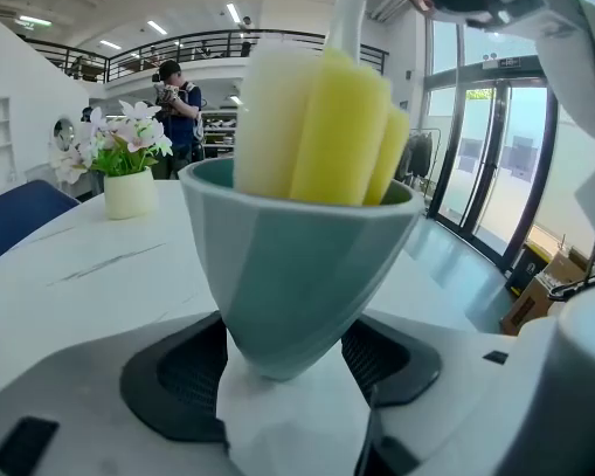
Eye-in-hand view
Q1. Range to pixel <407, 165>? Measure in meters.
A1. about 2.811 meters

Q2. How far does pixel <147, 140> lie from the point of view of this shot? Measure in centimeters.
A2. about 19.6 centimeters

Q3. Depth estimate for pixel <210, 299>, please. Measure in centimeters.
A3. about 14.0 centimeters

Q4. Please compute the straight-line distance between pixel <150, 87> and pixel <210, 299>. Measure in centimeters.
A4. about 547.7 centimeters

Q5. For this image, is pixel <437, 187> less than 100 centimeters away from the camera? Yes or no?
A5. no

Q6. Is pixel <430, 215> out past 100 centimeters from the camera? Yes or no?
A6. yes

